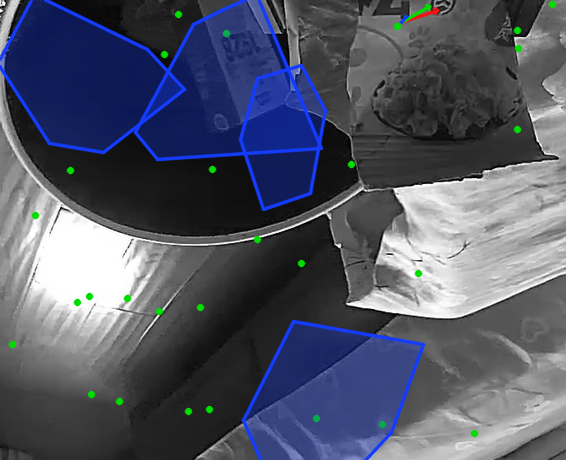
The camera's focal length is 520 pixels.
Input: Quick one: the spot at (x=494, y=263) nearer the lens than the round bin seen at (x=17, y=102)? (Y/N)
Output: N
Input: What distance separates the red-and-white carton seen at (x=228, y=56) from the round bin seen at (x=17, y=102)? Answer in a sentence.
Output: The red-and-white carton seen at (x=228, y=56) and the round bin seen at (x=17, y=102) are 12.7 centimeters apart.
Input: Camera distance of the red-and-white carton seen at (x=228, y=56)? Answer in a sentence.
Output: In camera coordinates, the red-and-white carton seen at (x=228, y=56) has a depth of 28.4 centimeters.
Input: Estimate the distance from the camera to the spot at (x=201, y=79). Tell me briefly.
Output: The depth at the spot at (x=201, y=79) is 29.5 centimeters.
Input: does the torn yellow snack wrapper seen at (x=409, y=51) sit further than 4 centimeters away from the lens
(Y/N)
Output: Y
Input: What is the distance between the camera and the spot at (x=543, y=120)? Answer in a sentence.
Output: Looking through the camera, the spot at (x=543, y=120) is about 24.0 centimeters away.
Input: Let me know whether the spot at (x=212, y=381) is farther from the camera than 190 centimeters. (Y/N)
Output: N
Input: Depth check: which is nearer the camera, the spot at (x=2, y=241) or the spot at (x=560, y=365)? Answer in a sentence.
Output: When the spot at (x=2, y=241) and the spot at (x=560, y=365) are compared by distance to the camera, the closer is the spot at (x=560, y=365).
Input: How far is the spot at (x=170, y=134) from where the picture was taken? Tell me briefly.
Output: The depth of the spot at (x=170, y=134) is 31.0 centimeters.
